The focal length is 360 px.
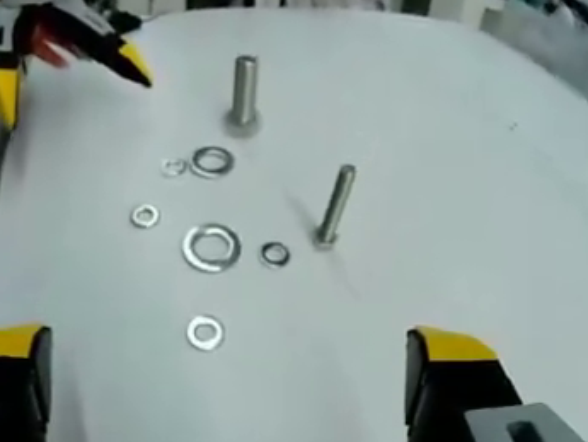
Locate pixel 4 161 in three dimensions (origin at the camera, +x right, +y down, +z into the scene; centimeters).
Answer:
(-24.1, -4.4, 22.9)

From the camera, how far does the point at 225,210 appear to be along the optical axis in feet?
0.79

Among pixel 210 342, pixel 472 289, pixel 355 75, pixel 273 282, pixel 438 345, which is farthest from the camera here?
pixel 355 75

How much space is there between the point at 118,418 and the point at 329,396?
4.05 inches

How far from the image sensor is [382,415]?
166 mm

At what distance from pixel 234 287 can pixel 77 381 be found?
101 millimetres

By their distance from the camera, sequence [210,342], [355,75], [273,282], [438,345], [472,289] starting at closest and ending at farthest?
[438,345]
[210,342]
[273,282]
[472,289]
[355,75]

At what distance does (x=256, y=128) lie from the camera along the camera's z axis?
0.30m

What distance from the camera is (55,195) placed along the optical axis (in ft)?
0.71

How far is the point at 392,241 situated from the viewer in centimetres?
24.9

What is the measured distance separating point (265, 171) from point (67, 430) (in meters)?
0.22

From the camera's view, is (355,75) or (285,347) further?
(355,75)

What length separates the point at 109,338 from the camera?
164 mm

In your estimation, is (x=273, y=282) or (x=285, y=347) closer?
(x=285, y=347)

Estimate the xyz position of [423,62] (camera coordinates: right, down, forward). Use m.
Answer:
(0.227, -0.250, 0.535)

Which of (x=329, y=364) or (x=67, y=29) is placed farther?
(x=67, y=29)

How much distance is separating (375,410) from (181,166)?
0.703 ft

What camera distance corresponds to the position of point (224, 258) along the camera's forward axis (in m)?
0.21

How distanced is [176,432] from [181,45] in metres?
0.46

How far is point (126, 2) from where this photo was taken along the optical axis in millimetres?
1731

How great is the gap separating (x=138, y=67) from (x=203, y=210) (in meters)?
0.16

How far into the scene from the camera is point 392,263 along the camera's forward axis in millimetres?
236

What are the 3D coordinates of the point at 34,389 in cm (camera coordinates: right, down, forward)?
(-6.6, 5.0, 7.3)
